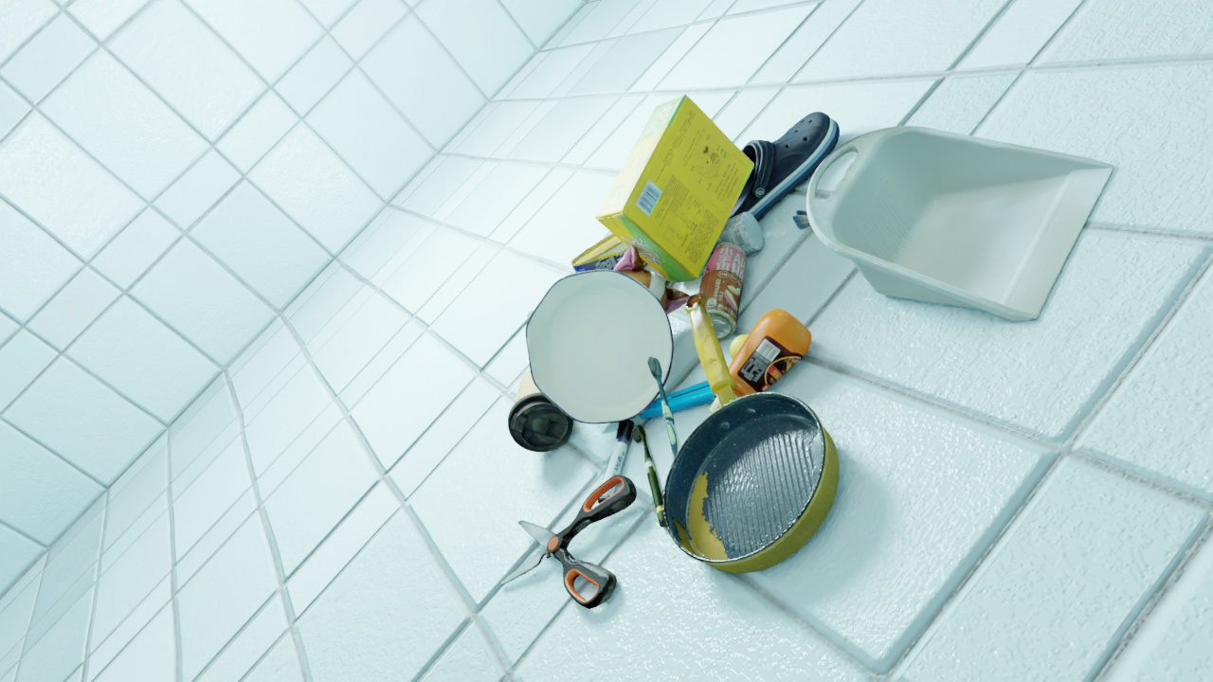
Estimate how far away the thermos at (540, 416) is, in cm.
126.5
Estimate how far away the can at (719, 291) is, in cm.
118.9
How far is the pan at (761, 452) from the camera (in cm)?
95.3
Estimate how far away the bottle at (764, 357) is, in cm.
102.8
